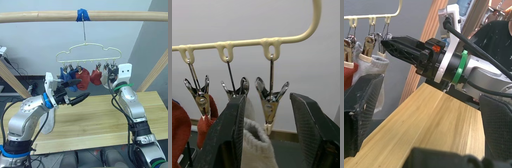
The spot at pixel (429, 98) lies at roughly 560 mm from the camera.
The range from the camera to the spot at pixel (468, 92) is 234 mm.
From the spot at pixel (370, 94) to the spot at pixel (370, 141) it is 328 mm.
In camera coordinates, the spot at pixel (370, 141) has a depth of 353 mm.
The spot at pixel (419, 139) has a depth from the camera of 391 mm.
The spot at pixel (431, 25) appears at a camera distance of 463 mm.
